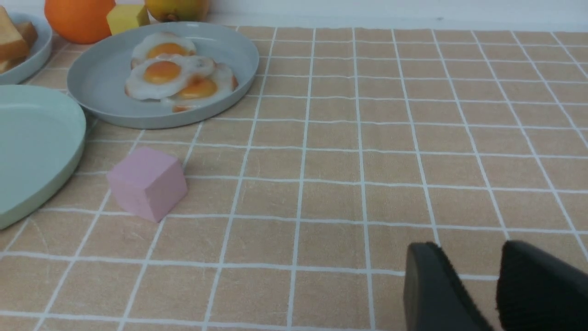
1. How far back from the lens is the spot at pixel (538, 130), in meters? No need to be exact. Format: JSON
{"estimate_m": 0.37}
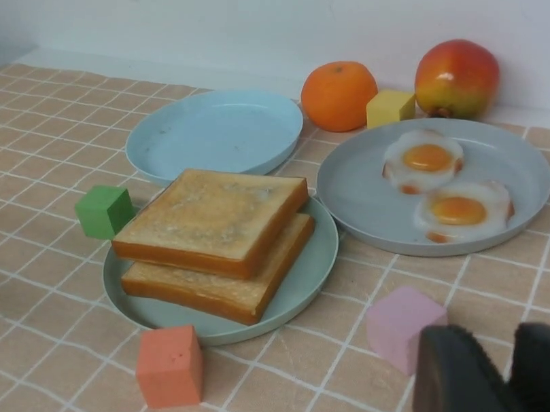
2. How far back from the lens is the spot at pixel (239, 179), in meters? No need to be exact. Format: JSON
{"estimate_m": 0.51}
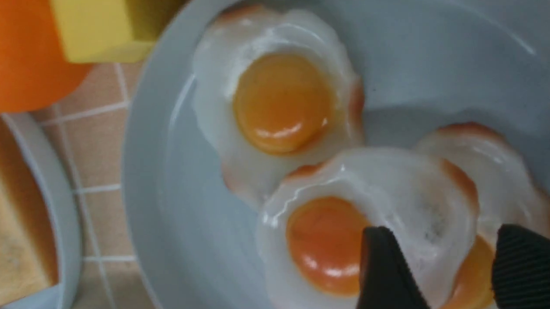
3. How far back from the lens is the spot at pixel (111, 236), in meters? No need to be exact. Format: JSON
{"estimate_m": 0.21}
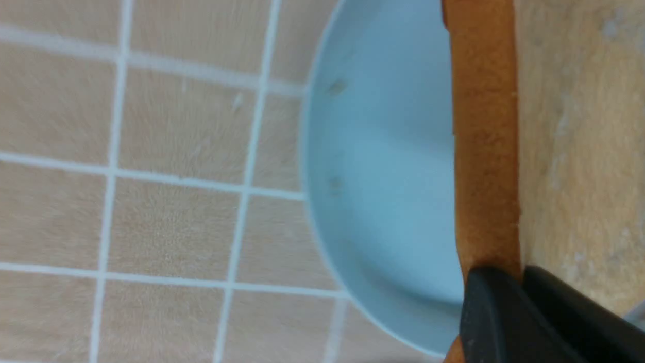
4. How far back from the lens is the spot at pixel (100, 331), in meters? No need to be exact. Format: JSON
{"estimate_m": 0.18}
